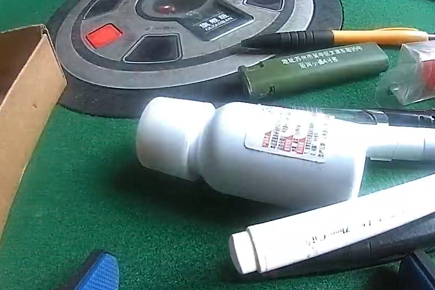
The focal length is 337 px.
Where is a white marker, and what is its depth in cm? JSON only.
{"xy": [367, 209], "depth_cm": 9.5}
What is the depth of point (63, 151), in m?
0.144
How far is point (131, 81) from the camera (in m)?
0.171
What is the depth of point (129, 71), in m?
0.176
